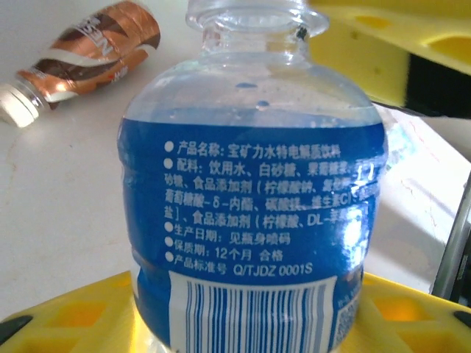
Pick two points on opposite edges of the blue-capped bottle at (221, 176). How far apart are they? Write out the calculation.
Physical size ≈ 5.8 cm
Opposite edges: (124, 176), (379, 176)
Size in the image = 379 - 124 = 255 px
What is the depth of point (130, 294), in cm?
7.3
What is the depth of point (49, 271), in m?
0.198
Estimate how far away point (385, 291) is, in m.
0.073
